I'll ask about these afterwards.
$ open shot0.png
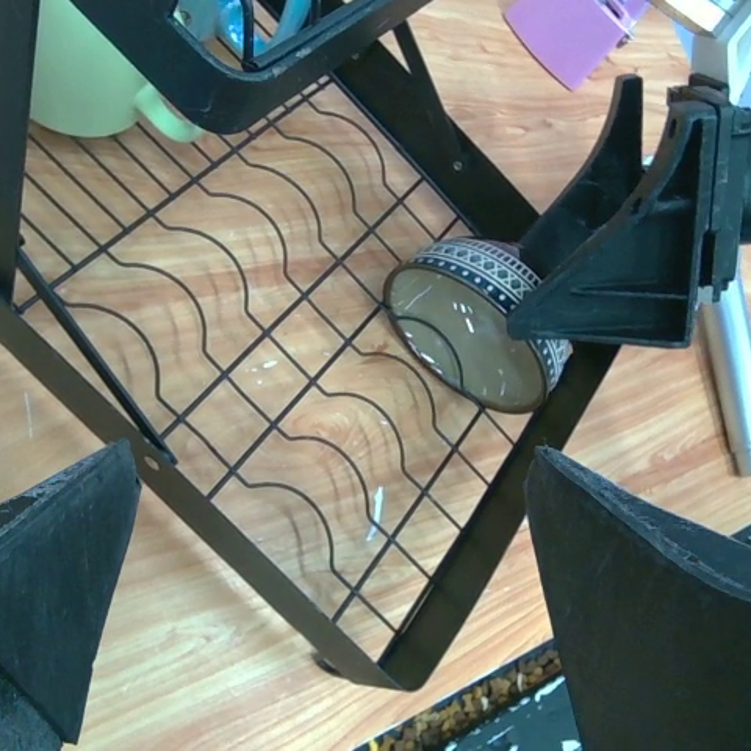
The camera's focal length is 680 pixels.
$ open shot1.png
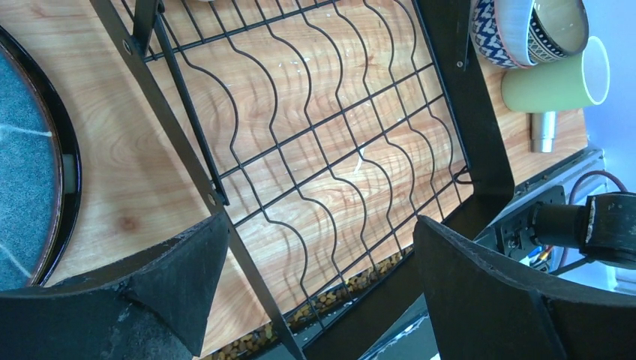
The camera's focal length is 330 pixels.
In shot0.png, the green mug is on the left.
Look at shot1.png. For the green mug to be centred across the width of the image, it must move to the left.
